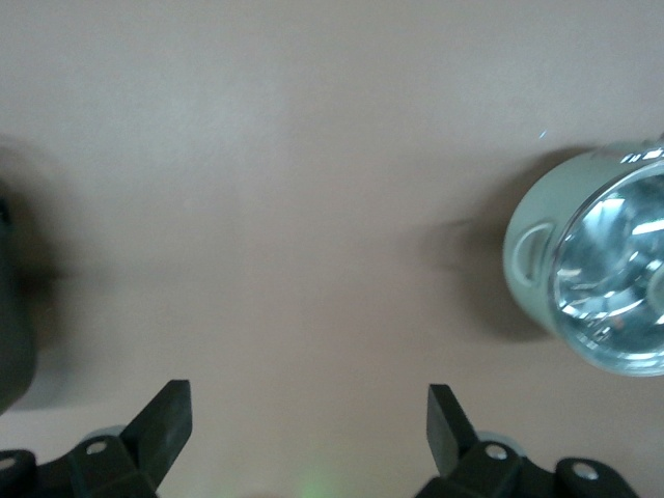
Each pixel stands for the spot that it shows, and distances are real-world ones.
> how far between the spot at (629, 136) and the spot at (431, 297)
32.8 centimeters
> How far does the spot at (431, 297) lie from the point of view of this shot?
57.3 centimeters
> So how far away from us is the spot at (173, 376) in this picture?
61.0 centimeters
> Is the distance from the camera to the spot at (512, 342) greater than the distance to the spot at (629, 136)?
yes
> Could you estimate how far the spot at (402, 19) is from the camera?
47.7 centimeters
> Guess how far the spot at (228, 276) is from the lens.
56.6 centimeters
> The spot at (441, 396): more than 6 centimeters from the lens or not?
yes
